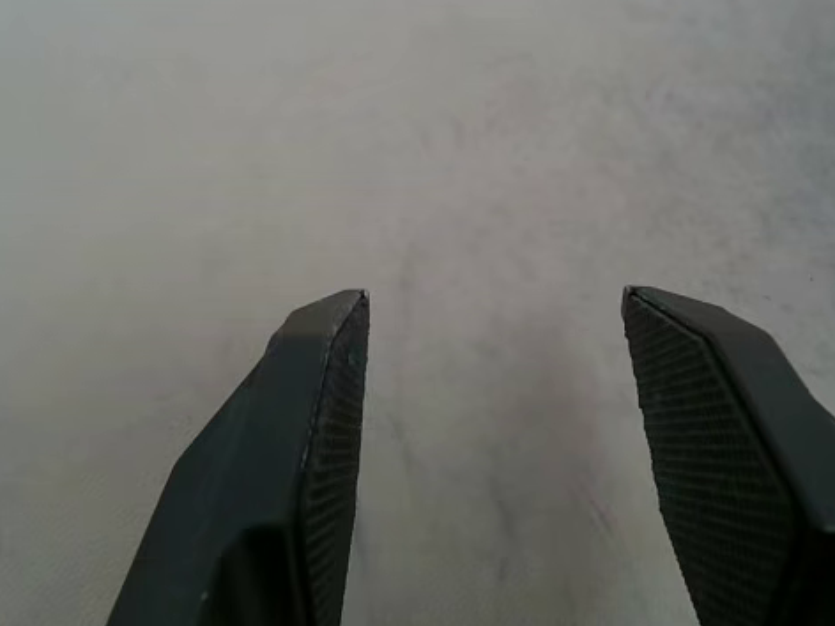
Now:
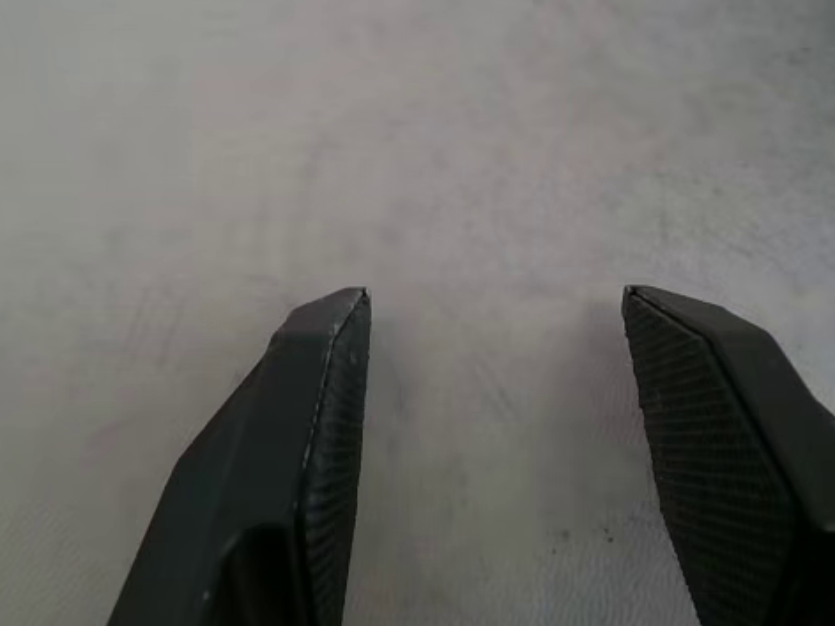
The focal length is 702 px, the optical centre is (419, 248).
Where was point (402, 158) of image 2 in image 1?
[481, 260]
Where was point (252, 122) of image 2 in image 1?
[334, 218]
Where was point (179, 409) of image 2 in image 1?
hidden
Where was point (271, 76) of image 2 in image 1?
[350, 170]
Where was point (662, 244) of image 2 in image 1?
hidden
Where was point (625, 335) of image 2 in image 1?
on the gripper
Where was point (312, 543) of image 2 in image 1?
on the gripper
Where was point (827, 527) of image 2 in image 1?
on the gripper
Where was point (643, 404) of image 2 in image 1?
on the gripper
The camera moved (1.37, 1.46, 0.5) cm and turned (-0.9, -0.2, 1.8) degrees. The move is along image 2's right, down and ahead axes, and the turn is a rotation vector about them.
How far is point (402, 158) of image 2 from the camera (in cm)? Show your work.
Same point in image 1: (481, 260)
Lens distortion: small
Corrected for the turn = (481, 260) rotated by (0.9, 0.2, -1.8) degrees = (484, 247)
Disparity in y = 247 - 158 = 89 px
Pixels from centre = 247 - 248 = -1 px
Depth = (focal length * move down - pixels from centre * move ahead) / disparity = (702 * 1.46 - (-1) * 0.5) / 89 = (1024.92 - (-0.5)) / 89 = 1025.42 / 89 = 11.5 cm
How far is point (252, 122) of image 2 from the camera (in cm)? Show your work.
Same point in image 1: (334, 218)
Lens distortion: small
Corrected for the turn = (334, 218) rotated by (0.9, 0.2, -1.8) degrees = (335, 210)
Disparity in y = 210 - 122 = 88 px
Pixels from centre = 210 - 248 = -38 px
Depth = (focal length * move down - pixels from centre * move ahead) / disparity = (702 * 1.46 - (-38) * 0.5) / 88 = (1024.92 - (-19)) / 88 = 1043.92 / 88 = 11.9 cm
